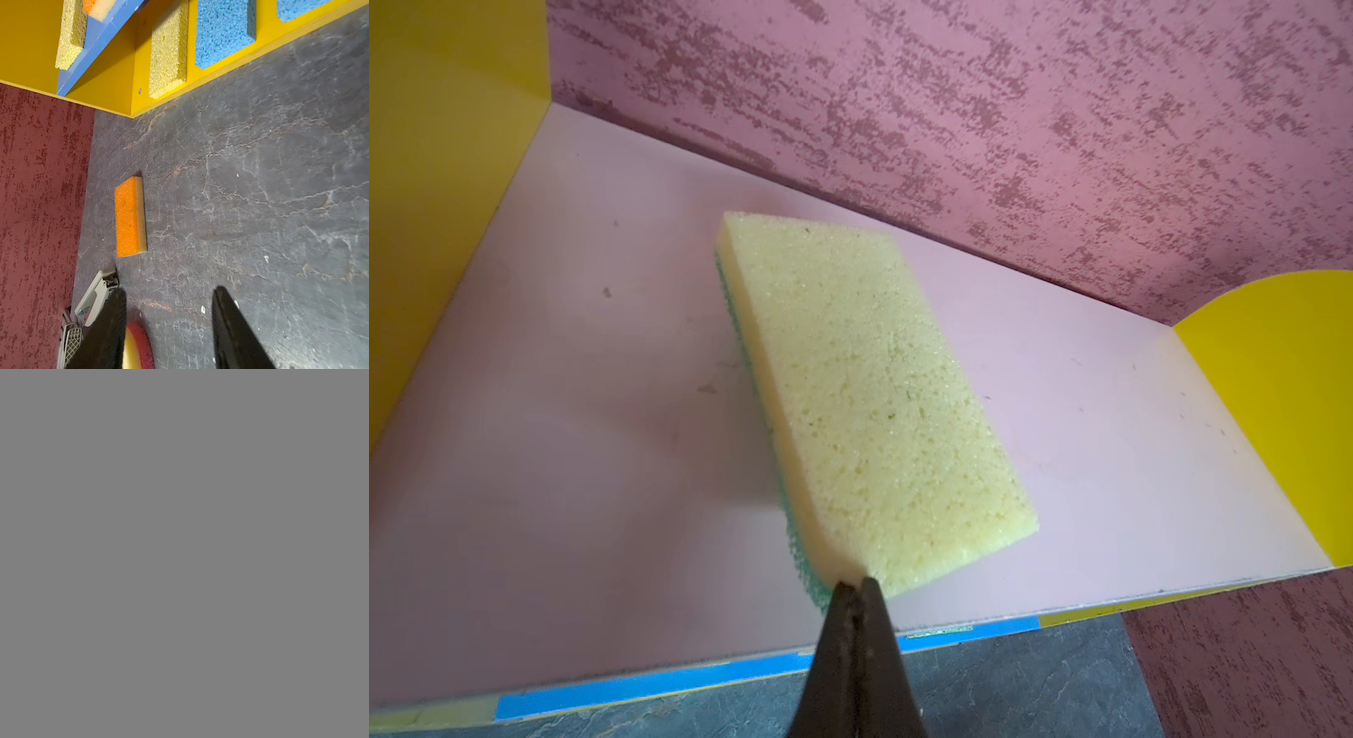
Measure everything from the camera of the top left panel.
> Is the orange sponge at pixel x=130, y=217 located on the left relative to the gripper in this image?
yes
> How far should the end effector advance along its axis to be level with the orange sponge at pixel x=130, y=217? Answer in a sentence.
The gripper's remaining advance to be level with the orange sponge at pixel x=130, y=217 is 10.4 inches.
